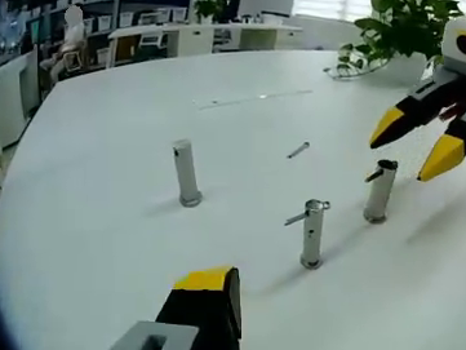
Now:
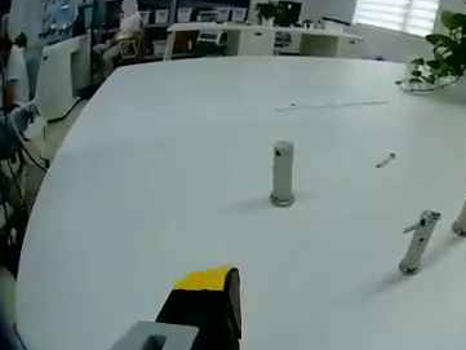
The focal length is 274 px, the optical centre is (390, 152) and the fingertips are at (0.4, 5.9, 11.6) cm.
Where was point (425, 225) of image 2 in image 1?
[310, 215]
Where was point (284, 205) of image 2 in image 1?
[191, 206]
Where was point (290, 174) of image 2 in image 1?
[193, 173]
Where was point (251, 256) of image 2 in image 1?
[158, 259]
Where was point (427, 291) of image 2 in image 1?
[332, 284]
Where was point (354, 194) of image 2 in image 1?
[260, 188]
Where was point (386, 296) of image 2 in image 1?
[287, 292]
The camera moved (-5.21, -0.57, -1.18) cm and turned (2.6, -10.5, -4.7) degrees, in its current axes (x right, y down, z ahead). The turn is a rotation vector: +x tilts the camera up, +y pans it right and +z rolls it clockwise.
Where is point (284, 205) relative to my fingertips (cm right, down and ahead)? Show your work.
Same point in image 1: (191, 206)
Lens distortion: too large to triangulate
Depth ~ 26.2 cm
Right of the camera ~ -10.8 cm
Down from the camera ~ 5.4 cm
From the fingertips = (right, down, depth) - fingertips = (-10.8, 5.4, 26.2) - (0.4, 5.9, 11.6) = (-11.2, -0.5, 14.6) cm
Between the fingers? no
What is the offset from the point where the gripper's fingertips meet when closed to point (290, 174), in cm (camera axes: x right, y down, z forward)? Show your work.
Same point in image 1: (193, 173)
Lens distortion: too large to triangulate
Depth ~ 25.8 cm
Right of the camera ~ -9.8 cm
Down from the camera ~ 2.2 cm
From the fingertips = (right, down, depth) - fingertips = (-9.8, 2.2, 25.8) - (0.4, 5.9, 11.6) = (-10.2, -3.7, 14.2) cm
Between the fingers? no
